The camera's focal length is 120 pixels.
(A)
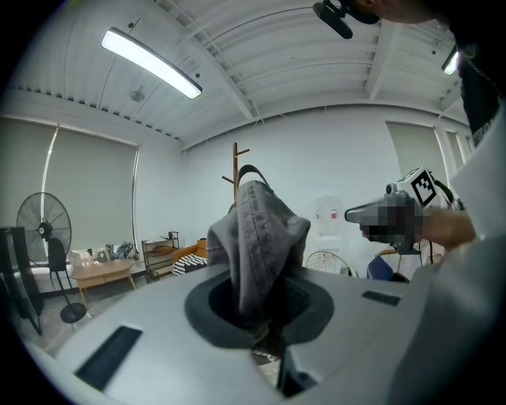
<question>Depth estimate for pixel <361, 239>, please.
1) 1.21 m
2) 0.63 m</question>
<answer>1</answer>
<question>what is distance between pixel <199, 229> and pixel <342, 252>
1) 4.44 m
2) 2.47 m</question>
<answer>2</answer>
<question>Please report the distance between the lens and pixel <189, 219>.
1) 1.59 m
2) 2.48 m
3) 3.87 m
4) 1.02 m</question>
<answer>2</answer>
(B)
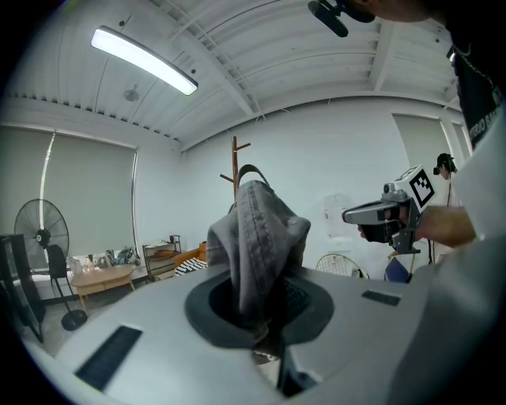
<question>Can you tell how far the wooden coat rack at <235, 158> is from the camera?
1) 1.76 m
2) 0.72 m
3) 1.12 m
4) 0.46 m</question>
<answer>2</answer>
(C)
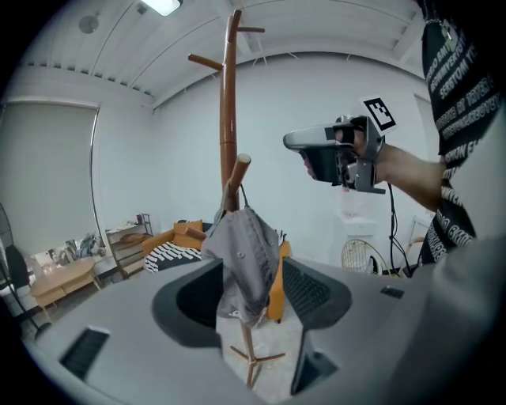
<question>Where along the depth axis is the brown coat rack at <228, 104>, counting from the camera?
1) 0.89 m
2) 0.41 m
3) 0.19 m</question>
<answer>3</answer>
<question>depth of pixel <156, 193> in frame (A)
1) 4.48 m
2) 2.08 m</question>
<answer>2</answer>
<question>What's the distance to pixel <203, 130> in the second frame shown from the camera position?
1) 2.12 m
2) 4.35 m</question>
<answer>1</answer>
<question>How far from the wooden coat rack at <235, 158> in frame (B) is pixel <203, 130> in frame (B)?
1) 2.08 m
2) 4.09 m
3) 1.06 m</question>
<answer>1</answer>
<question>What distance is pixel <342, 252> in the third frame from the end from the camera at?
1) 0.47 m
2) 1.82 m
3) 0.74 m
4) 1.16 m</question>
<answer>4</answer>
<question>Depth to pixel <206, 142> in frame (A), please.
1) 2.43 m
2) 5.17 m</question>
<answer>1</answer>
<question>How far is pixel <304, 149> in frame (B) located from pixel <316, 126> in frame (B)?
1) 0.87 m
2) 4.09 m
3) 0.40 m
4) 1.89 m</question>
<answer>3</answer>
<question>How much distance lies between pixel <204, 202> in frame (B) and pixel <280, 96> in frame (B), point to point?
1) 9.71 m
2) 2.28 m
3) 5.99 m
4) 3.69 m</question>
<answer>2</answer>
